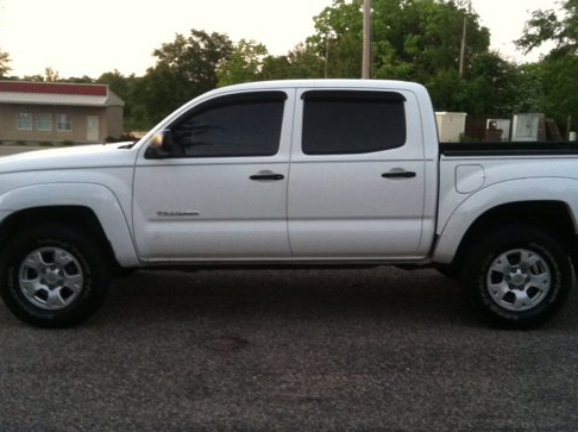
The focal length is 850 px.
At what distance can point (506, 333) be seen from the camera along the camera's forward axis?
6.73 meters

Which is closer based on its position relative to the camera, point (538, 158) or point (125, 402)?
point (125, 402)

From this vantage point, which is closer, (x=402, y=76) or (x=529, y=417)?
(x=529, y=417)

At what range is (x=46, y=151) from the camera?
7.32 meters

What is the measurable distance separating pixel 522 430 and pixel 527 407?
0.38 metres

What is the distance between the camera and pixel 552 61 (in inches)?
2218

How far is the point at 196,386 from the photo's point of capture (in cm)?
545

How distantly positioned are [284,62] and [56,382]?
2267 inches

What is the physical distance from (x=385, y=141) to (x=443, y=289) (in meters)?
2.17

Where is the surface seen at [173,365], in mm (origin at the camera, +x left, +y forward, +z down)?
(797, 5879, 1031)

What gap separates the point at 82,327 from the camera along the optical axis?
6865mm

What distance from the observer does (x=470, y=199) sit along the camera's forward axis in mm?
6645

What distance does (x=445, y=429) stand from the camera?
4737mm

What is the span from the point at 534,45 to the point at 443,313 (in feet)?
168

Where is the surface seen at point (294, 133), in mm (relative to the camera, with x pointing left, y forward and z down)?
(-43, 6797, -654)

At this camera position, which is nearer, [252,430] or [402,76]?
[252,430]

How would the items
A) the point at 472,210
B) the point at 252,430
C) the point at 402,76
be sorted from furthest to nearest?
the point at 402,76, the point at 472,210, the point at 252,430

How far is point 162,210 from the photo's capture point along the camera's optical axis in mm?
6713

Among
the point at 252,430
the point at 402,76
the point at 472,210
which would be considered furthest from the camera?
the point at 402,76

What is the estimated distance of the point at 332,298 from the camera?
7.92 m

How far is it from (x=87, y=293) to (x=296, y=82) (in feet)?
7.83

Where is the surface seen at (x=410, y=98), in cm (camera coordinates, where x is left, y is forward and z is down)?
(-99, 688, -95)

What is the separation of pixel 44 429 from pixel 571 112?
56.1 metres
